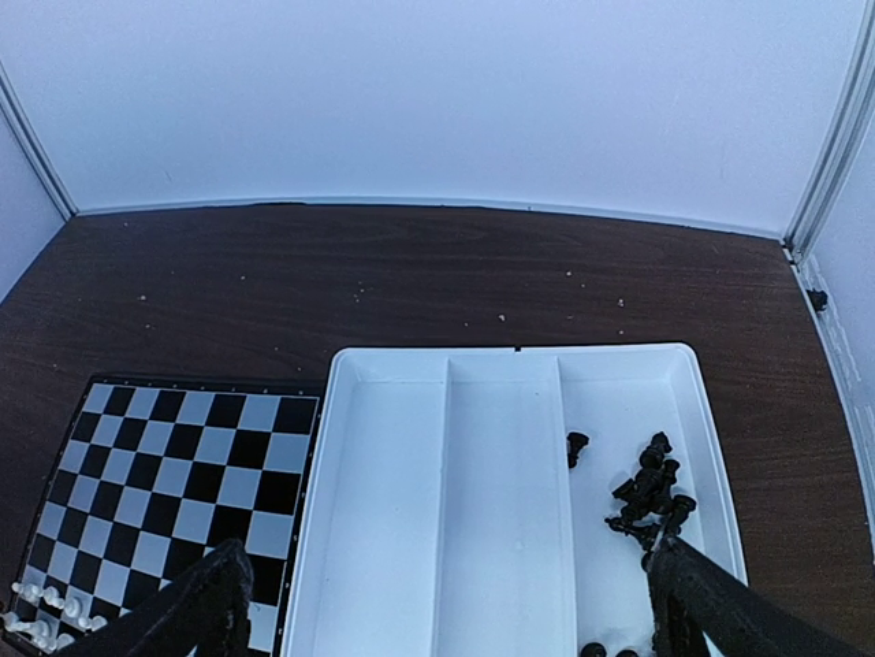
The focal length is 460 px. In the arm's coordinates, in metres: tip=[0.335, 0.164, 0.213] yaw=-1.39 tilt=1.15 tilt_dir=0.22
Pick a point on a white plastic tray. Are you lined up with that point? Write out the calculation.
White plastic tray: pixel (457, 541)
Going straight down, the gripper lands at: (481, 633)
Gap right in the picture ≈ -0.014 m
Gap up in the picture ≈ 0.063 m
Picture right, in the arm's axes = (cos(yaw), sin(yaw)) = (cos(-1.39), sin(-1.39)) = (0.180, -0.984)
Picture up, in the arm's axes = (-sin(yaw), cos(yaw)) = (0.984, 0.180)
Move = gap right × picture right + gap up × picture up = -0.014 × (0.180, -0.984) + 0.063 × (0.984, 0.180) = (0.059, 0.025) m
New position = tip + move = (0.335, 0.164) + (0.059, 0.025) = (0.394, 0.189) m
Length of the move = √(0.059² + 0.025²) = 0.064 m
Lined up (within 0.02 m)? 0.064 ≥ 0.02, so no
